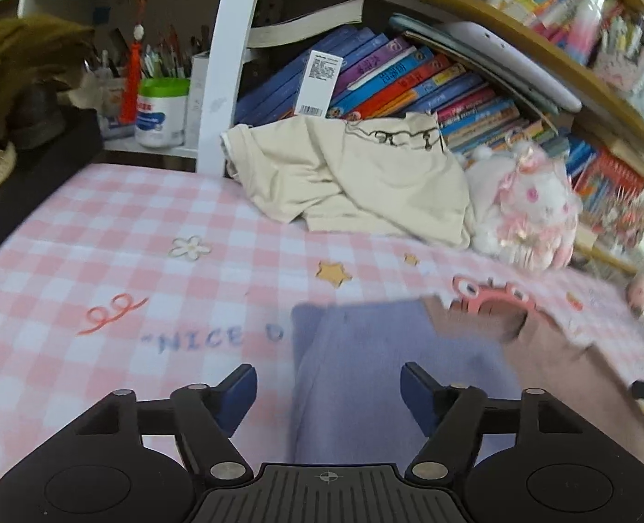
> distance camera pixel (141, 463)
From the viewpoint of this photo, pixel (141, 463) is 55 mm away.
> distance camera pixel (617, 369)
From the viewpoint of this photo, pixel (617, 369) is 335 mm away.
> distance camera pixel (524, 40)
From the viewpoint of this photo, pixel (524, 40) is 341 mm away.
> distance camera pixel (568, 211)
From the viewpoint of this photo, pixel (568, 211) is 403 mm away.
> distance camera pixel (57, 318)
From the viewpoint of this photo, pixel (57, 318) is 210 mm away.
> distance camera pixel (256, 285)
From the viewpoint of this photo, pixel (256, 285) is 297 mm away.
> So how far away from us is pixel (456, 24) in this picture?
As far as I can tell, pixel (456, 24) is 345 mm from the camera.
> How distant is pixel (256, 285) from pixel (456, 24)?
The estimated distance from pixel (256, 285) to pixel (456, 24) is 406 mm.
